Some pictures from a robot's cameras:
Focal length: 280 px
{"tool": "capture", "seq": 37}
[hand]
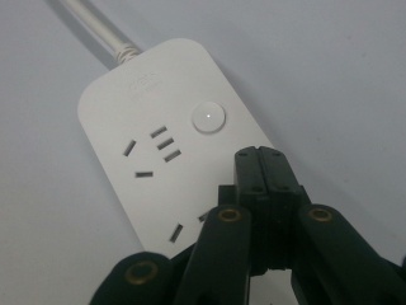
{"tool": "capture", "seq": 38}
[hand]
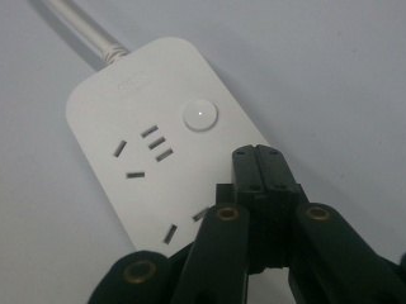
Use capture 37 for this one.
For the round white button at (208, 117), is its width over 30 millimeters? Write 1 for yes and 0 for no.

0

